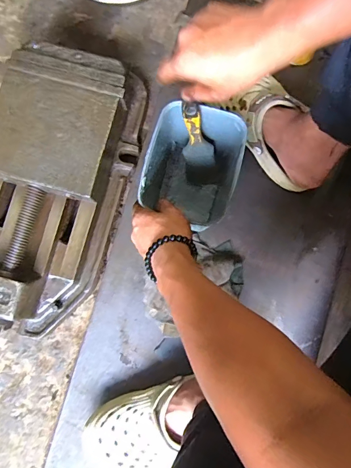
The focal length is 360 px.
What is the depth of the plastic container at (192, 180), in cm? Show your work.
Edges: (229, 111), (192, 230)
True size ≈ 19.2 cm
Apparent size = sqrt((229 - 192)^2 + (230 - 111)^2) = 125 px
Depth = focal length * true size / apparent size = 360 * 19.2 / 125 = 55.3 cm
